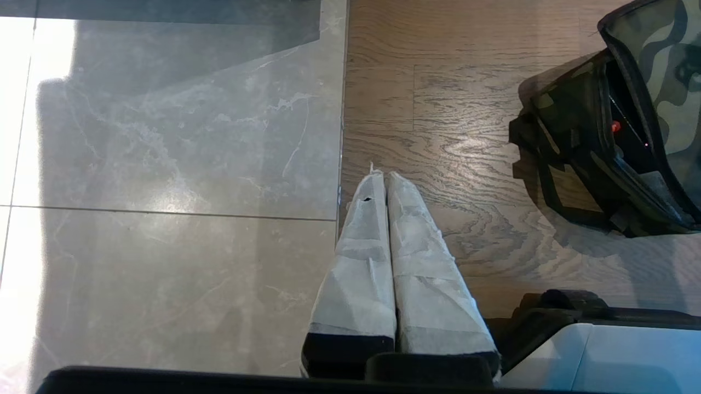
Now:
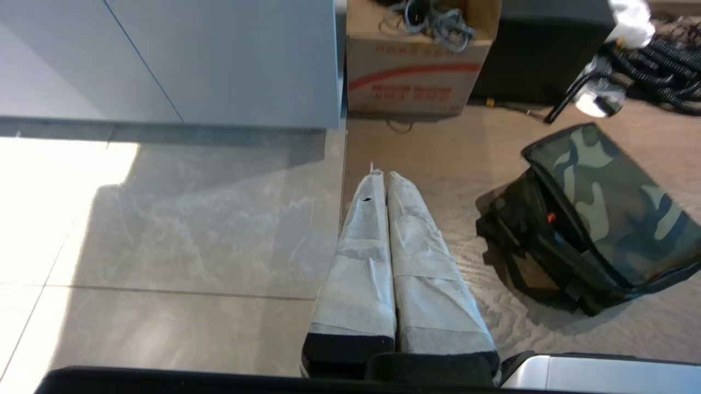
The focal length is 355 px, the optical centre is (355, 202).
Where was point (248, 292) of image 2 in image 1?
[238, 212]
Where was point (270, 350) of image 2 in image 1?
[269, 274]
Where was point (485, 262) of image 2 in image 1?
[514, 175]
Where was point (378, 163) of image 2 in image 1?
[390, 43]
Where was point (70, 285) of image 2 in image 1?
[39, 206]
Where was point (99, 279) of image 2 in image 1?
[70, 199]
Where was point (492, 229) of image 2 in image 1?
[529, 132]
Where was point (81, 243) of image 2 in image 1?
[38, 157]
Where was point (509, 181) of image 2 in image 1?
[562, 68]
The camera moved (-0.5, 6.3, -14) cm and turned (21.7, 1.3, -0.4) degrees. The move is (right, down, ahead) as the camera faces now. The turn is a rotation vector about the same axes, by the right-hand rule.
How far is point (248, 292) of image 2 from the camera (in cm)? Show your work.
Match in image 1: (238, 212)
Lens distortion: small
Without the rotation = (238, 212) rotated by (-21.7, -1.3, 0.4) degrees = (218, 355)
Shift in y = 355 - 292 = 63 px
Pixels from centre = 355 - 202 = 153 px
Depth = (focal length × move down - pixels from centre × move ahead) / shift = (355 × 6.3 - 153 × (-14)) / 63 = (2236.5 - (-2142)) / 63 = 4378.5 / 63 = 69.5 cm
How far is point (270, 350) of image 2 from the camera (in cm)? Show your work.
Match in image 1: (269, 274)
Lens distortion: small
Without the rotation = (269, 274) rotated by (-21.7, -1.3, 0.4) degrees = (244, 434)
Shift in y = 434 - 350 = 84 px
Pixels from centre = 434 - 202 = 232 px
Depth = (focal length × move down - pixels from centre × move ahead) / shift = (355 × 6.3 - 232 × (-14)) / 84 = (2236.5 - (-3248)) / 84 = 5484.5 / 84 = 65.3 cm
